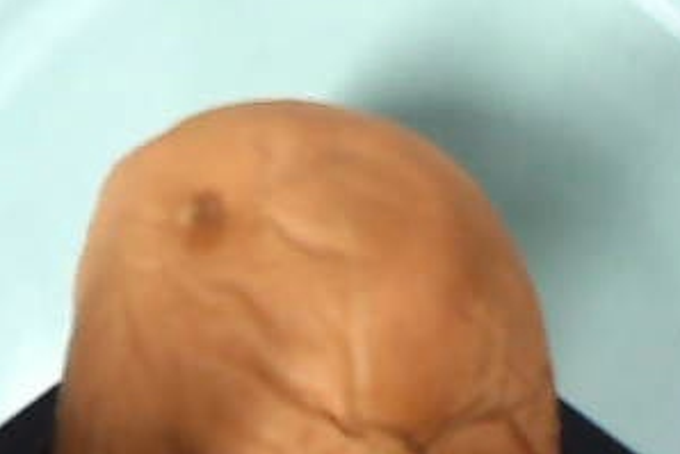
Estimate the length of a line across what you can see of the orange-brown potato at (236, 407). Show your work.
True size: about 4.3 cm
Endpoints: (60, 407), (555, 407)
Size in the image = 555 - 60 = 495 px
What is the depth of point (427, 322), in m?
0.08
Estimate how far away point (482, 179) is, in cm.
15.7
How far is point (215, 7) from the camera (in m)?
0.17
